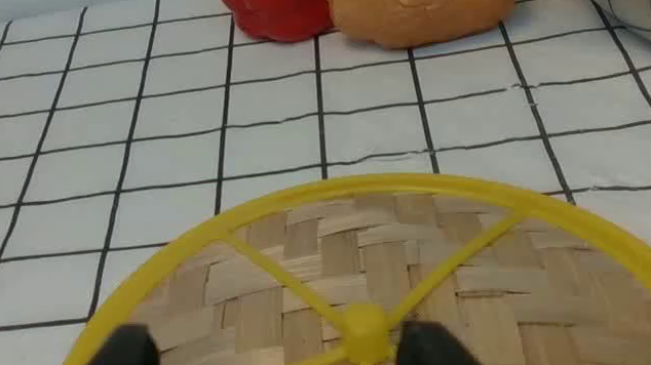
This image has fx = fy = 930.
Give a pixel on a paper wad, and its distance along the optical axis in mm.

This photo doesn't show any paper wad.

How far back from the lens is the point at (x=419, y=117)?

438 millimetres.

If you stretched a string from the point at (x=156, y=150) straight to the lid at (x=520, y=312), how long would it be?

About 204 millimetres apart.

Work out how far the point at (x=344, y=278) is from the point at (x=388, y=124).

Approximately 119 millimetres.

